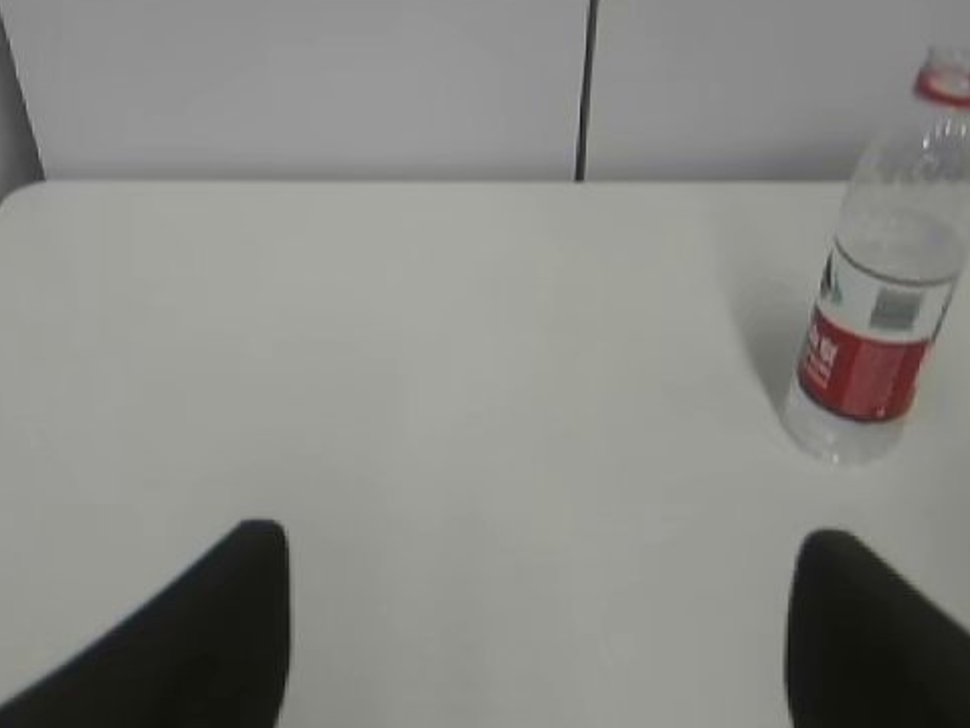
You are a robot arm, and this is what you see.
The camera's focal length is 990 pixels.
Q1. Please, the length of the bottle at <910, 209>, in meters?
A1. Estimated 0.217 meters.

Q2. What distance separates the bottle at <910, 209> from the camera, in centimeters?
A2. Approximately 45.4 centimeters.

